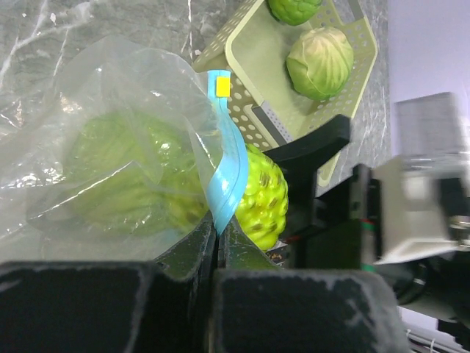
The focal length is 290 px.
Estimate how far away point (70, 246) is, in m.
0.23
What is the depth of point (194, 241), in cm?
9.8
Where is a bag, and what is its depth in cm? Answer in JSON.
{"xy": [69, 204], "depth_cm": 23.1}
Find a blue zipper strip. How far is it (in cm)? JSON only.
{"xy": [228, 184], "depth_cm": 12.0}
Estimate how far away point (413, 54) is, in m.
0.72
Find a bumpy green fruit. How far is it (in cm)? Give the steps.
Pixel: (294, 12)
Endpoints: (272, 12), (315, 12)
Span in pixels = 315 - 272 = 43 px
Actual span ≈ 5.7 cm
Distance = focal length * actual span / span in pixels = 290 * 5.7 / 43 = 38.4 cm
